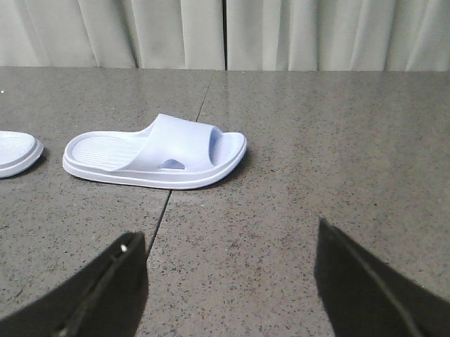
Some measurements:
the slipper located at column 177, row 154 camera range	416 mm
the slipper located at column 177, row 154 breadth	94 mm
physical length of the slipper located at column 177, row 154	229 mm
